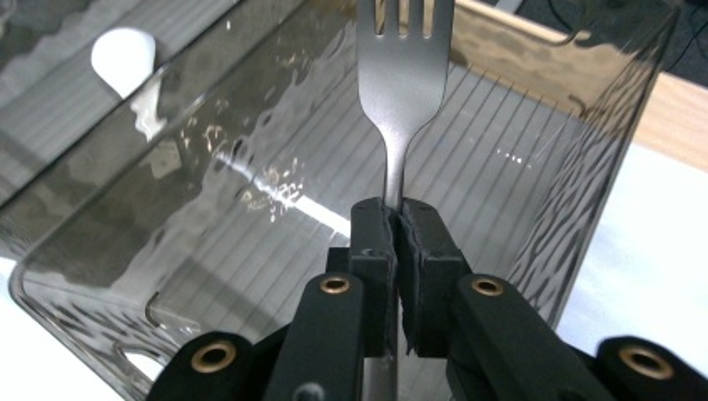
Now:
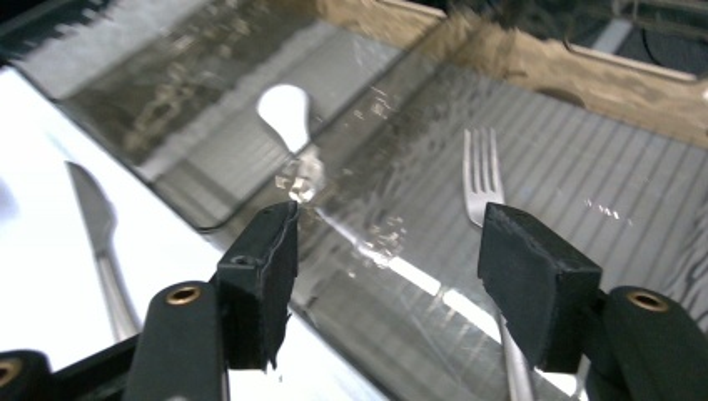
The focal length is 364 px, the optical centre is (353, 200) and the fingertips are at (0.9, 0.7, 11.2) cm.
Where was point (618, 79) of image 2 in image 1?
[492, 35]
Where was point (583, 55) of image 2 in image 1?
[462, 8]
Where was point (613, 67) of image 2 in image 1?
[488, 22]
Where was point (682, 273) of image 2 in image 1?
[531, 243]
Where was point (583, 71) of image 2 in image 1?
[463, 25]
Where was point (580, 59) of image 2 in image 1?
[461, 12]
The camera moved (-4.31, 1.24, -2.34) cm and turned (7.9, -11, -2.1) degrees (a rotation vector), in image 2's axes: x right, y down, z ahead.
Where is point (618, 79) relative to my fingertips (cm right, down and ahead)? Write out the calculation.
Same point in image 1: (492, 35)
Lens distortion: small
Corrected for the turn = (492, 35) rotated by (-7.9, 11, 2.1) degrees = (575, 86)
Disparity in x = 575 - 618 = -43 px
Pixels from centre = 575 - 353 = 222 px
Depth = (focal length * move right - pixels from centre * move ahead) / disparity = (364 * (-4.31) - 222 * (-2.34)) / (-43) = (-1568.84 - (-519.48)) / (-43) = -1049.36 / (-43) = 24.4 cm
Right of the camera ~ 18.0 cm
Down from the camera ~ -8.2 cm
Offset = (right, down, depth) - fingertips = (18.0, -8.2, 24.4) - (0.9, 0.7, 11.2) = (17.1, -8.9, 13.2) cm
Between the fingers? no
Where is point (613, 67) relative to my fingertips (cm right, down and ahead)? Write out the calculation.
Same point in image 1: (488, 22)
Lens distortion: small
Corrected for the turn = (488, 22) rotated by (-7.9, 11, 2.1) degrees = (570, 74)
Disparity in x = 570 - 613 = -43 px
Pixels from centre = 570 - 353 = 217 px
Depth = (focal length * move right - pixels from centre * move ahead) / disparity = (364 * (-4.31) - 217 * (-2.34)) / (-43) = (-1568.84 - (-507.78)) / (-43) = -1061.06 / (-43) = 24.7 cm
Right of the camera ~ 17.8 cm
Down from the camera ~ -9.1 cm
Offset = (right, down, depth) - fingertips = (17.8, -9.1, 24.7) - (0.9, 0.7, 11.2) = (16.9, -9.8, 13.5) cm
Between the fingers? no
